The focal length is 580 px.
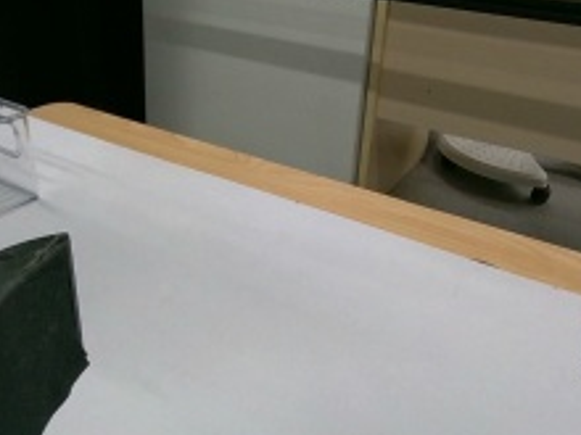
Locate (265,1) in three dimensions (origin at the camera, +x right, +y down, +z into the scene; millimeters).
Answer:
(-67, -583, 1543)

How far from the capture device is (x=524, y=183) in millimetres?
1826

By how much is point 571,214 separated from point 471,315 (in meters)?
1.62

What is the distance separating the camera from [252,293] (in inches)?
14.30

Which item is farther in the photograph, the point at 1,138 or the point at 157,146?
the point at 157,146

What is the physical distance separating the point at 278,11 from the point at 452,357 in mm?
1373

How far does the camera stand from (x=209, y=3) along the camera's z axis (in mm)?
1632

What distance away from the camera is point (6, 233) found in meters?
0.41

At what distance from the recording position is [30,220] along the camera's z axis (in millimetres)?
430

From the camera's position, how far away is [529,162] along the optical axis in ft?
6.13

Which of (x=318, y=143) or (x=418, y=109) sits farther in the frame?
(x=318, y=143)

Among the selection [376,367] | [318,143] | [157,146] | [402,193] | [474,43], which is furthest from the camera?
[402,193]

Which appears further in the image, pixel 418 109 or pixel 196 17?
pixel 196 17

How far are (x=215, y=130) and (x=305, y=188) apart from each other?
133.8 cm

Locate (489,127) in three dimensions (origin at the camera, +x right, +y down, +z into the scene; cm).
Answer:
(49.2, -22.2, 142.1)

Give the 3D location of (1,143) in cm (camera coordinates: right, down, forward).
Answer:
(-21.1, -5.4, 41.4)

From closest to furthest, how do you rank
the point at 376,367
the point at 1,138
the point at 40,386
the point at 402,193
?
the point at 40,386
the point at 376,367
the point at 1,138
the point at 402,193

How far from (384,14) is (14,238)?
122.9cm

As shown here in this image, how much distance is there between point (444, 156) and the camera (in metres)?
2.14

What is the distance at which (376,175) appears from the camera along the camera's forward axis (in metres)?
1.70

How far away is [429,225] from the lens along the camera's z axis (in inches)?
19.42

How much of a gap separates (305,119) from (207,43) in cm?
37.8
